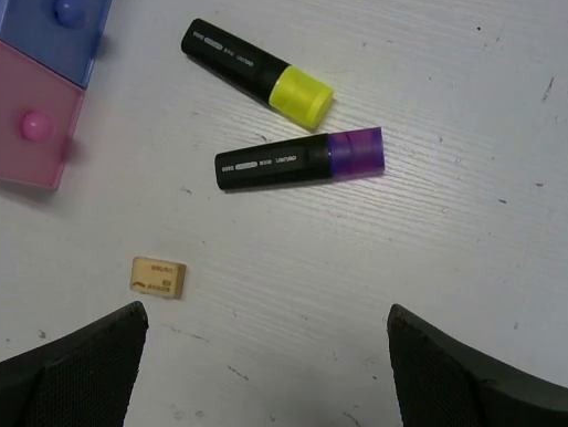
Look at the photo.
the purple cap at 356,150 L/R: Right
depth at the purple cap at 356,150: 25.4 cm
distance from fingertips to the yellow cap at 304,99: 16.1 cm
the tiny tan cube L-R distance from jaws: 7.7 cm to the left
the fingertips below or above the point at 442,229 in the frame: Below
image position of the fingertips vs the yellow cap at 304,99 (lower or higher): Lower
